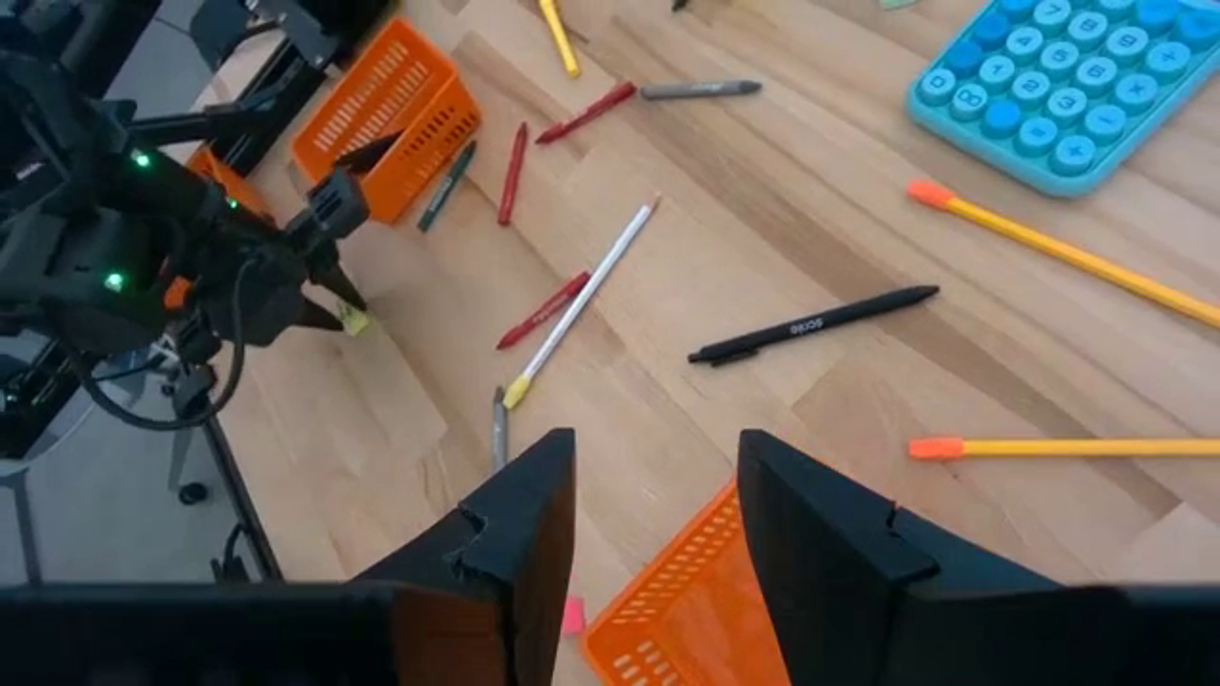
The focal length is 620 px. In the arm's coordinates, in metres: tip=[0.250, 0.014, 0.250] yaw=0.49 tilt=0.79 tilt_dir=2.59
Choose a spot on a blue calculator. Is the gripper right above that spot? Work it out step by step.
Blue calculator: at (1064, 75)
Spot straight below the gripper: (845, 509)
Error right in the picture ≈ 0.134 m
Error up in the picture ≈ 0.214 m
Picture right, in the arm's axes = (cos(yaw), sin(yaw)) = (cos(0.49), sin(0.49)) = (0.882, 0.471)
Picture up, in the arm's axes = (-sin(yaw), cos(yaw)) = (-0.471, 0.882)
Move = error right × picture right + error up × picture up = 0.134 × (0.882, 0.471) + 0.214 × (-0.471, 0.882) = (0.017, 0.252) m
Goal = tip + move = (0.250, 0.014) + (0.017, 0.252) = (0.267, 0.266) m
Distance to move = √(0.017² + 0.252²) = 0.253 m
Lined up (within 0.02 m)? 0.253 ≥ 0.02, so no
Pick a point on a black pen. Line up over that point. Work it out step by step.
Black pen: at (734, 349)
Spot straight below the gripper: (845, 509)
Error right in the picture ≈ -0.053 m
Error up in the picture ≈ 0.096 m
Picture right, in the arm's axes = (cos(yaw), sin(yaw)) = (cos(0.49), sin(0.49)) = (0.882, 0.471)
Picture up, in the arm's axes = (-sin(yaw), cos(yaw)) = (-0.471, 0.882)
Move = error right × picture right + error up × picture up = -0.053 × (0.882, 0.471) + 0.096 × (-0.471, 0.882) = (-0.092, 0.060) m
Goal = tip + move = (0.250, 0.014) + (-0.092, 0.060) = (0.158, 0.074) m
Distance to move = √((-0.092)² + 0.060²) = 0.110 m
Lined up already (within 0.02 m)? 0.110 ≥ 0.02, so no
